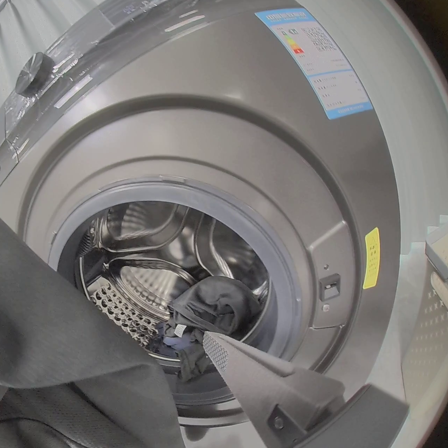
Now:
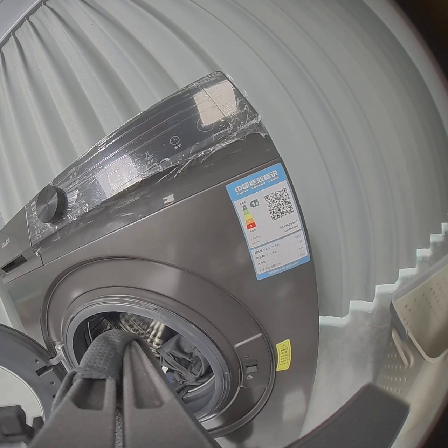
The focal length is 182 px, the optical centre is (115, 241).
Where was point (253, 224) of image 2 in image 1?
[300, 50]
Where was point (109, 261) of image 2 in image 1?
[108, 123]
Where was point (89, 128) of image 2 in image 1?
hidden
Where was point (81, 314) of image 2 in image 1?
[68, 223]
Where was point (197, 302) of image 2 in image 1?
[251, 163]
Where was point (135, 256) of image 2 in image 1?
[148, 100]
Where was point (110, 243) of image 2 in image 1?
[110, 91]
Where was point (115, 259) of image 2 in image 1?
[118, 116]
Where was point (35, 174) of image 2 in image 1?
hidden
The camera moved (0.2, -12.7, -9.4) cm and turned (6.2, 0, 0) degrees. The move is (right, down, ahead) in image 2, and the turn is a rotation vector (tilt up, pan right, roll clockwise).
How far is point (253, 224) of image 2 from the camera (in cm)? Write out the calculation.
In image 1: (300, 50)
Lens distortion: too large to triangulate
Estimated depth ≈ 16.3 cm
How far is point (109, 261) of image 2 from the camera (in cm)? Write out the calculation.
In image 1: (108, 123)
Lens distortion: too large to triangulate
Estimated depth ≈ 26.4 cm
